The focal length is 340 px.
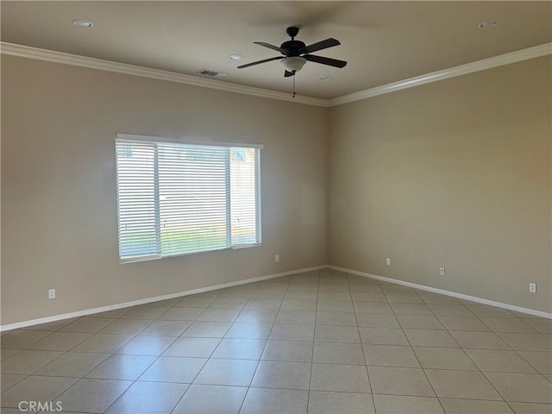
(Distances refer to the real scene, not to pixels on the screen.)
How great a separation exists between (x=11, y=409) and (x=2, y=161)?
8.29ft

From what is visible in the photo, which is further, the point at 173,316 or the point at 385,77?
the point at 385,77

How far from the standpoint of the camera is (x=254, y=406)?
2404 millimetres

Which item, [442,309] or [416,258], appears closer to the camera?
[442,309]

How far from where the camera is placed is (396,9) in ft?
9.72

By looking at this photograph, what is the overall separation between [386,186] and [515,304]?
232 cm

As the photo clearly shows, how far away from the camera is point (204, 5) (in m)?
2.86

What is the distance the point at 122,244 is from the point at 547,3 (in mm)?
4987

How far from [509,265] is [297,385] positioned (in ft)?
10.4

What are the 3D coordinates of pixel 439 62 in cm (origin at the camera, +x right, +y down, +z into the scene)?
(204, -180, 430)

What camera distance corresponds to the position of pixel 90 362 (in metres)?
3.03

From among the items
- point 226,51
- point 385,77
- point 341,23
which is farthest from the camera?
point 385,77

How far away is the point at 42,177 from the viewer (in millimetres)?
3877

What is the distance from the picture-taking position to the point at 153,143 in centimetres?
459

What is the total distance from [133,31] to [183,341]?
3.08 m

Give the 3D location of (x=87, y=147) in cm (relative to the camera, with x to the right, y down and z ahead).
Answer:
(-226, -71, 413)

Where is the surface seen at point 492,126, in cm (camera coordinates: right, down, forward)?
(269, -100, 427)

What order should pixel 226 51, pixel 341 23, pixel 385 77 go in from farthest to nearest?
pixel 385 77
pixel 226 51
pixel 341 23

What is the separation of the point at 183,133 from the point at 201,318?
2502 mm

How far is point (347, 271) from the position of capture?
20.2ft

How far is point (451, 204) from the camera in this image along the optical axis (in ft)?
15.4

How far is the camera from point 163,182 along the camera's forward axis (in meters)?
4.67

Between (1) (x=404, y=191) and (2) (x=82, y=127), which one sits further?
(1) (x=404, y=191)
